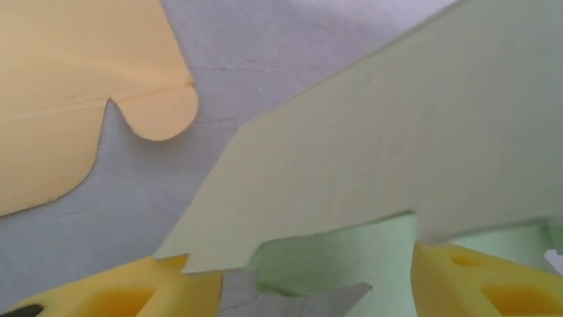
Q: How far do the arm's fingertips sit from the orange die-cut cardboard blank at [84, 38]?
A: about 16.3 cm
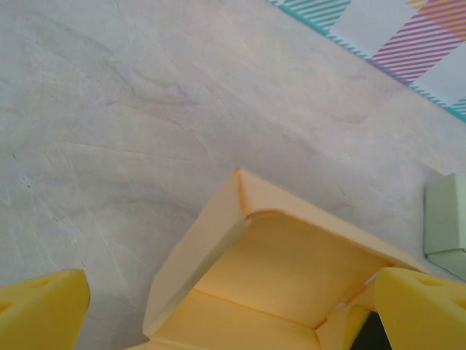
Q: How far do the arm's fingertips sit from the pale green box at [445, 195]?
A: about 35.4 cm
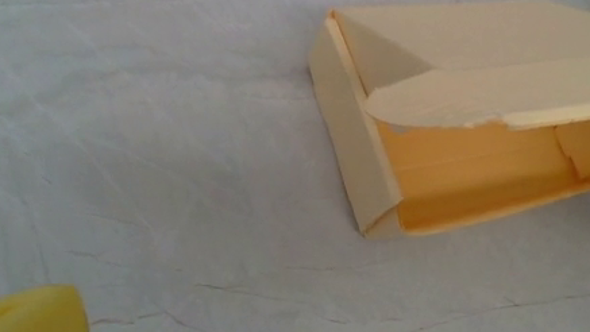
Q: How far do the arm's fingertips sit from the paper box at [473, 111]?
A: about 8.2 cm
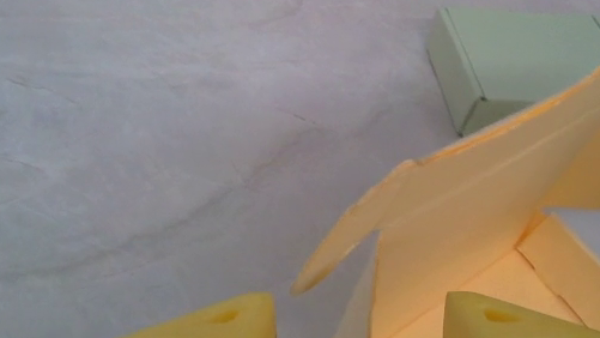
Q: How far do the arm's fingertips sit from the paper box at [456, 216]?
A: about 8.6 cm
